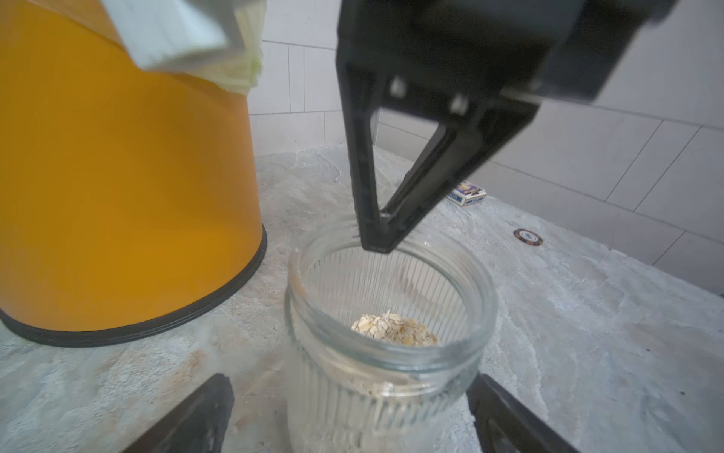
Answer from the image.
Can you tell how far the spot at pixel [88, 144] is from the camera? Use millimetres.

132 millimetres

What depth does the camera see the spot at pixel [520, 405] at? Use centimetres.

7 centimetres

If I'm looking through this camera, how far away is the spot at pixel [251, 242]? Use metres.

0.26 metres

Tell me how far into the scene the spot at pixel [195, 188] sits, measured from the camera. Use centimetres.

18 centimetres

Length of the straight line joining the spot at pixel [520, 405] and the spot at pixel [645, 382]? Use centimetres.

26 centimetres

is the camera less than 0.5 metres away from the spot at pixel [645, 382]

yes

